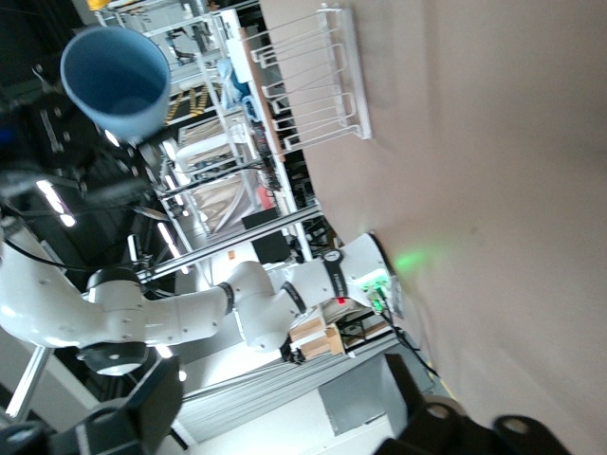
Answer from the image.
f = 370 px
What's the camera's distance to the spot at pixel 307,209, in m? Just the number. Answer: 1.777
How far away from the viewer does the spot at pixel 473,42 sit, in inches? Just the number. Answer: 14.6
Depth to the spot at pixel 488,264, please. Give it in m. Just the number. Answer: 0.497
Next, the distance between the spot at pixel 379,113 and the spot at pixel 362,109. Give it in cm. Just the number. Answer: 6.4
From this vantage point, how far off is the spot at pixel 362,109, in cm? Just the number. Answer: 72.0
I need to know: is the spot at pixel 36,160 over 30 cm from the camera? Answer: yes
